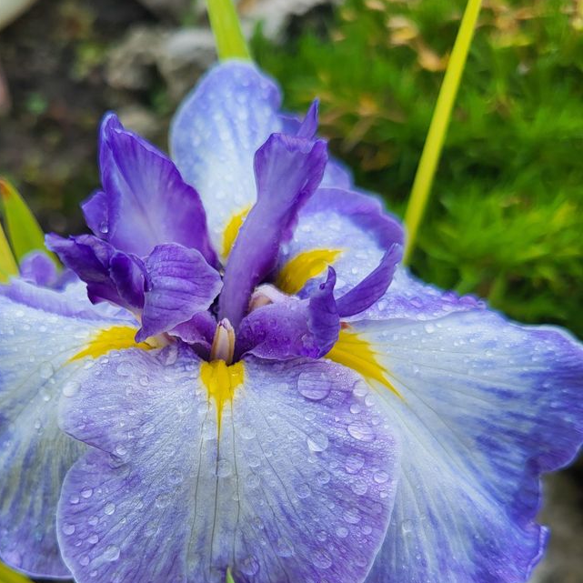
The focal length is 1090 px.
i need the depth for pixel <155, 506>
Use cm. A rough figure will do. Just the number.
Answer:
26
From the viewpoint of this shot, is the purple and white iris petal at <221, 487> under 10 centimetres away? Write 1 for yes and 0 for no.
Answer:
0
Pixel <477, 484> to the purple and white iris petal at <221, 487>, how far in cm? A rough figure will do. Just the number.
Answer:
6
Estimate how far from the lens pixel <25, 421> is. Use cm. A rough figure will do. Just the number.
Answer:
27
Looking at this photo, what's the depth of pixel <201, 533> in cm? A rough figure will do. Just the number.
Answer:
25
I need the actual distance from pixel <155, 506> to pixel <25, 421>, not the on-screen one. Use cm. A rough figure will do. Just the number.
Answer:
4
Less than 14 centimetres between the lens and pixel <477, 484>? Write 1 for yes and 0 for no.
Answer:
0
